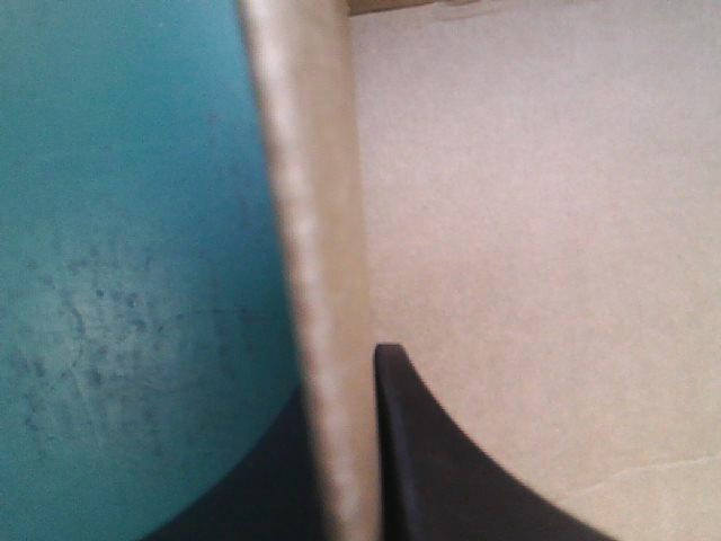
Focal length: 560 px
What's the depth to the spot at pixel (x=266, y=420) in inches?
about 6.9 in
Measure the straight-line distance from the spot at pixel (x=530, y=375) to the spot at pixel (x=266, y=420). Give it in inches.
about 3.2 in
Say the depth of the spot at pixel (x=415, y=310). Give it in inches.
about 6.6 in
Say the depth of the spot at pixel (x=626, y=308). Give it in inches.
about 6.6 in
